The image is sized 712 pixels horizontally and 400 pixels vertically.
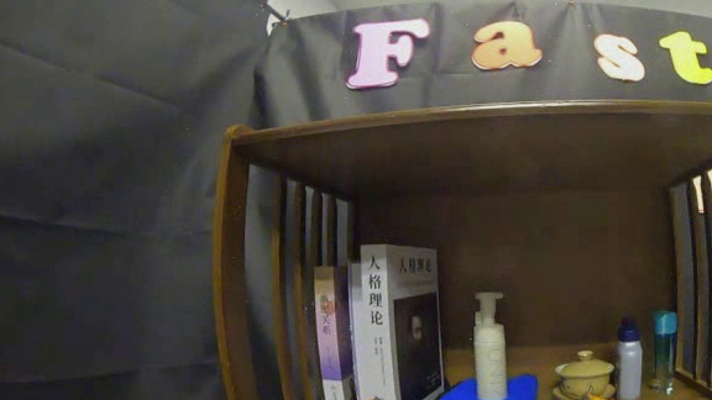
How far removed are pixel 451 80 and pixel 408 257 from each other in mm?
856

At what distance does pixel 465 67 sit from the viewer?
3.805ft

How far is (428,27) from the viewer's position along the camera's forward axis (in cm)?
125.6

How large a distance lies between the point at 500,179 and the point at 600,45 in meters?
0.966

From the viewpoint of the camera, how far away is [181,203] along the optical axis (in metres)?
0.982

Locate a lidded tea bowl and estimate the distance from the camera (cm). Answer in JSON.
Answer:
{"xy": [585, 377], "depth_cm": 39.2}

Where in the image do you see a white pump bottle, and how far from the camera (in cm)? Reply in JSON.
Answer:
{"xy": [490, 364], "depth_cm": 46.1}

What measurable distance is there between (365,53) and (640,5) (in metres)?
1.073

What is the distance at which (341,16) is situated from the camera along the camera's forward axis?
4.532ft

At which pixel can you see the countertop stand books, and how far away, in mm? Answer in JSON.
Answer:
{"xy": [396, 333], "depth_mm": 436}

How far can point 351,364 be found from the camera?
0.490 m

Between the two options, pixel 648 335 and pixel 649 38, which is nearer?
pixel 648 335

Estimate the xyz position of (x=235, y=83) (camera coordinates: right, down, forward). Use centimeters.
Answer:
(-41.5, -42.9, 123.6)

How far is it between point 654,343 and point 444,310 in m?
0.326

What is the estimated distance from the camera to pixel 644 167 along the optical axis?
15.59 inches

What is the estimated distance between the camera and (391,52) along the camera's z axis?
125.3cm

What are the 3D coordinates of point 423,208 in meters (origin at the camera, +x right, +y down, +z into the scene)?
(0.108, 0.015, 0.649)

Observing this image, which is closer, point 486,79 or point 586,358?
point 586,358

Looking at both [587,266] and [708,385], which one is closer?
[708,385]

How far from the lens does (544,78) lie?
42.15 inches
